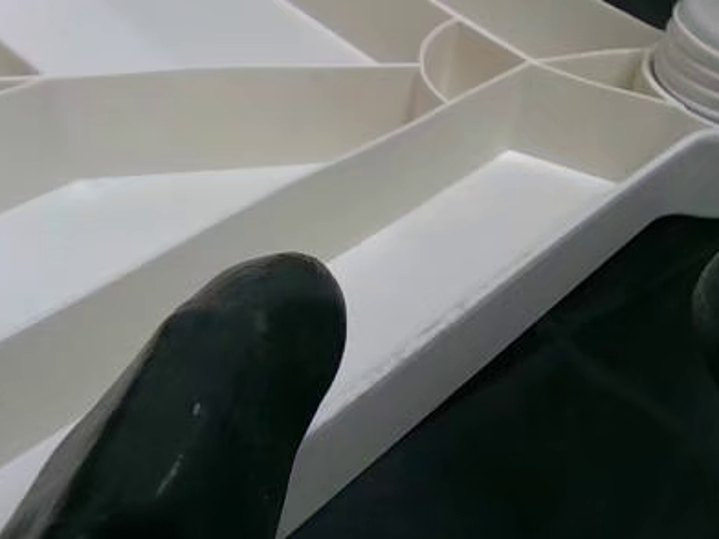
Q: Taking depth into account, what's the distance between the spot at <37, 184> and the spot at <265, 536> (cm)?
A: 13 centimetres
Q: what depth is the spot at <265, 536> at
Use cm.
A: 8 centimetres
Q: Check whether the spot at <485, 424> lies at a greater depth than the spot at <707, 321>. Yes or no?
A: yes
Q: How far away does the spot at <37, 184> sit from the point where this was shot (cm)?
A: 19 centimetres
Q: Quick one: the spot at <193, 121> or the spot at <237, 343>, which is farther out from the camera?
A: the spot at <193, 121>
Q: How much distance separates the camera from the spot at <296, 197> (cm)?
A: 16 centimetres
